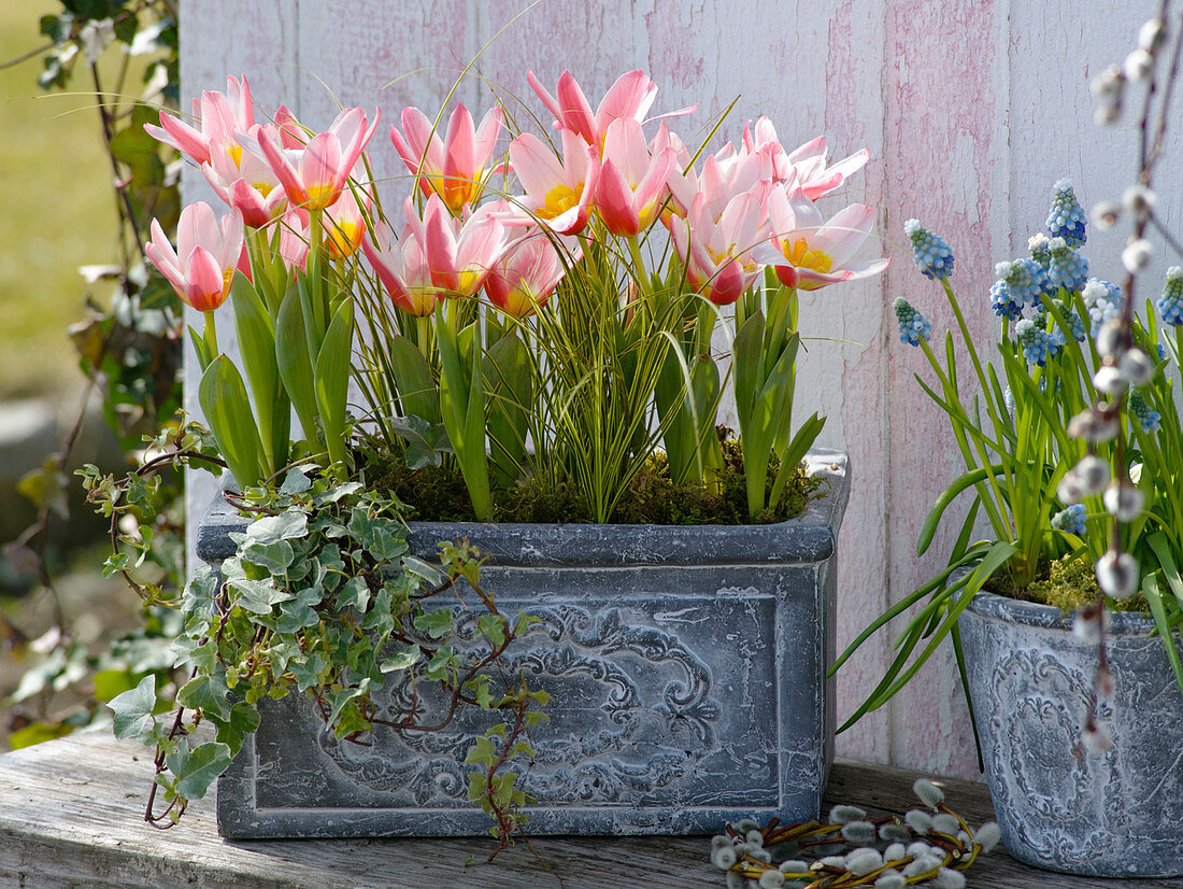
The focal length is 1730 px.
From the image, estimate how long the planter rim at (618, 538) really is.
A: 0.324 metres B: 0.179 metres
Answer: A: 0.324 metres
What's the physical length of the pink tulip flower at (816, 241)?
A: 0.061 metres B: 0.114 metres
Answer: A: 0.061 metres
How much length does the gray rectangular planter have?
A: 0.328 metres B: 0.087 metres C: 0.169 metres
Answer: A: 0.328 metres
